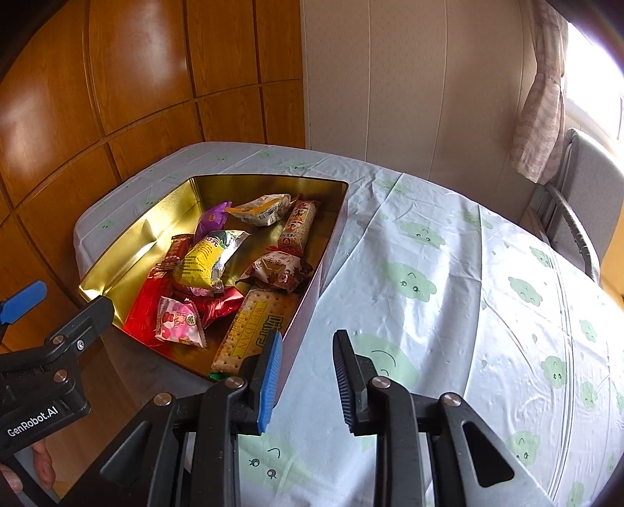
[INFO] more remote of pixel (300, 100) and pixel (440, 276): Pixel (300, 100).
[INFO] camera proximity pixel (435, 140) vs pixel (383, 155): Pixel (435, 140).
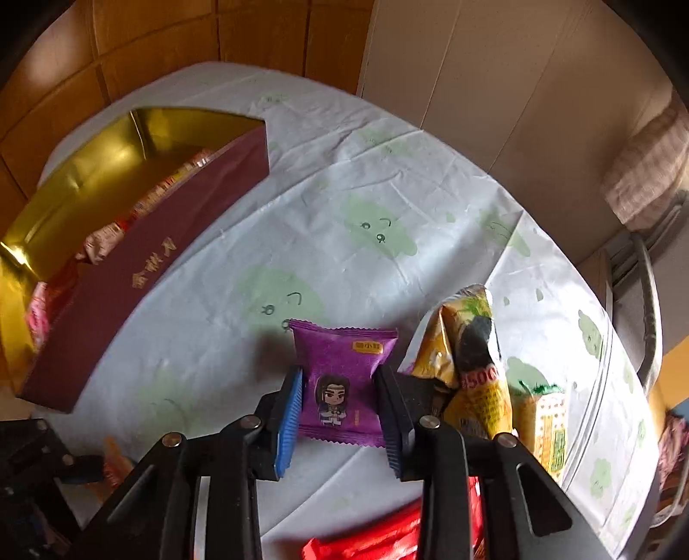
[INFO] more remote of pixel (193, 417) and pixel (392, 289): Pixel (392, 289).
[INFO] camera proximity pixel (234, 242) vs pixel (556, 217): Pixel (234, 242).
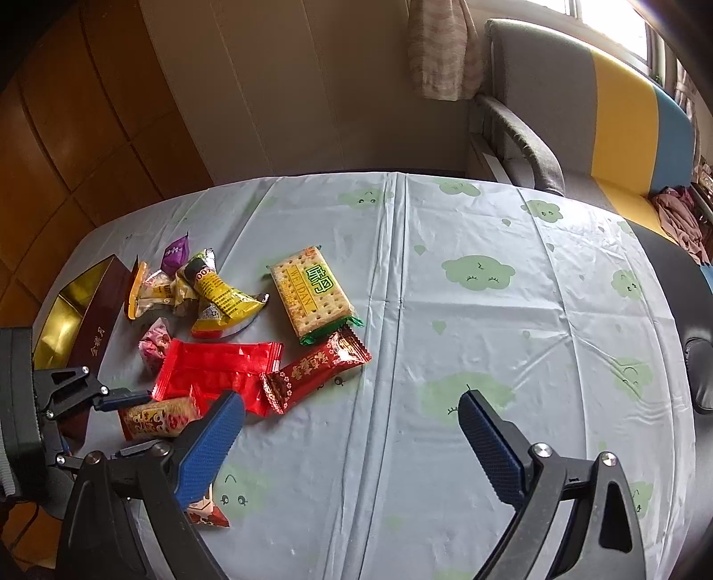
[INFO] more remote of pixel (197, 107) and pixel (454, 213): Pixel (197, 107).
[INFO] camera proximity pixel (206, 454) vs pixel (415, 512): Pixel (206, 454).
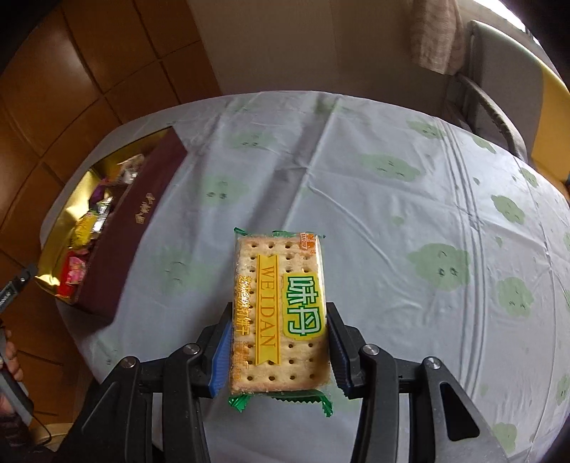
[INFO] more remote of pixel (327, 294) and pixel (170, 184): Pixel (170, 184).
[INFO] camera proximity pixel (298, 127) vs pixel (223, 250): Pixel (223, 250).
